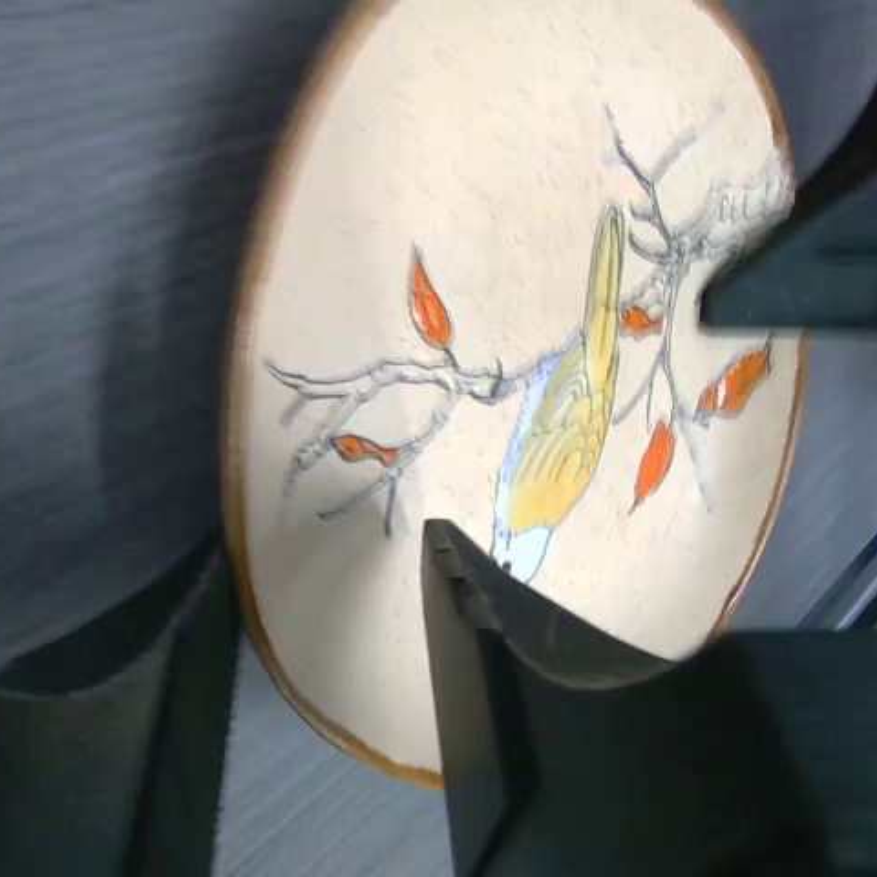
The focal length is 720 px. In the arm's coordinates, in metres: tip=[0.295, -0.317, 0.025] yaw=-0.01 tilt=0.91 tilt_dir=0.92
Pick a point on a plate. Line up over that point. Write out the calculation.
Plate: at (512, 187)
Going straight down, the gripper lands at: (342, 530)
Error right in the picture ≈ 0.042 m
Error up in the picture ≈ 0.071 m
Picture right, in the arm's axes = (cos(yaw), sin(yaw)) = (cos(-0.01), sin(-0.01)) = (1.000, -0.010)
Picture up, in the arm's axes = (-sin(yaw), cos(yaw)) = (0.010, 1.000)
Move = error right × picture right + error up × picture up = 0.042 × (1.000, -0.010) + 0.071 × (0.010, 1.000) = (0.043, 0.071) m
Target = tip + move = (0.295, -0.317) + (0.043, 0.071) = (0.338, -0.246) m
Length of the move = √(0.043² + 0.071²) = 0.083 m
Lined up already (within 0.02 m)? 0.083 ≥ 0.02, so no
